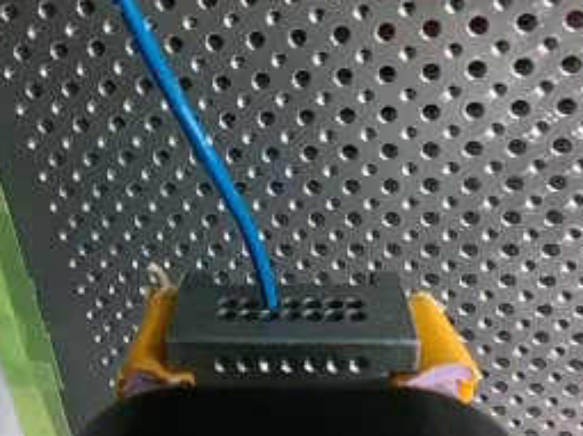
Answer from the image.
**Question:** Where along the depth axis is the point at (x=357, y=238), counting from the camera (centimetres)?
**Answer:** 37.7 cm, roughly.

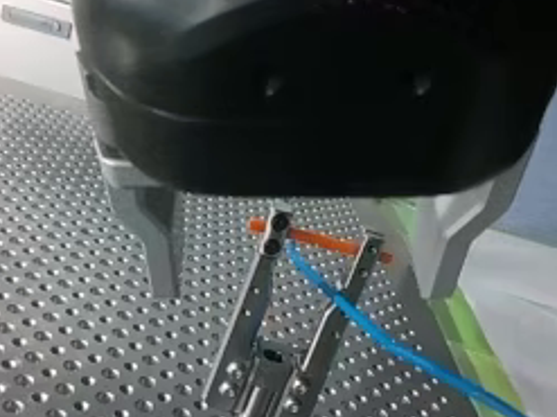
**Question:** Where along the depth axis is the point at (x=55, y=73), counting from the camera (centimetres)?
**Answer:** 111.0 cm, roughly.

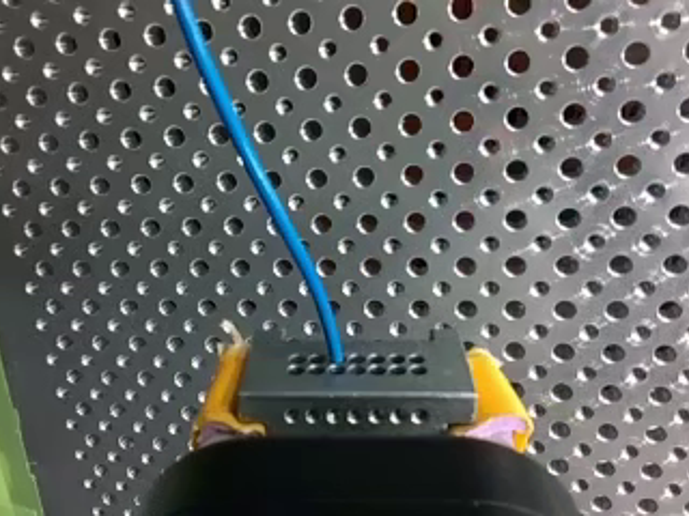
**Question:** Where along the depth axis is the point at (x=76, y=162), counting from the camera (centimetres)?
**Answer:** 29.4 cm, roughly.

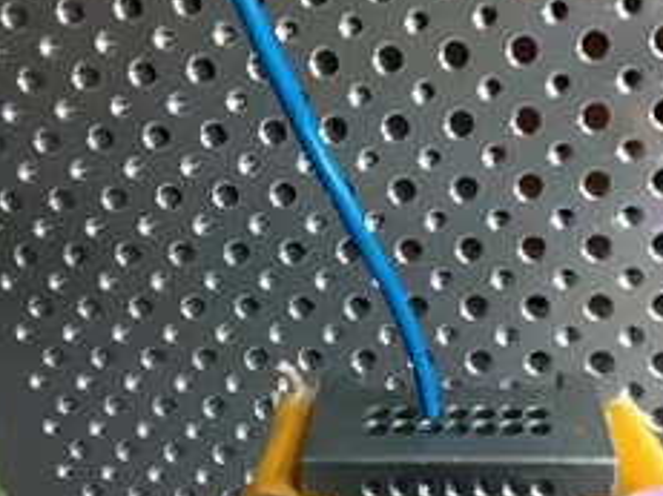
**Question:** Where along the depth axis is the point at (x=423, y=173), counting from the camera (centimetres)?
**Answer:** 27.0 cm, roughly.

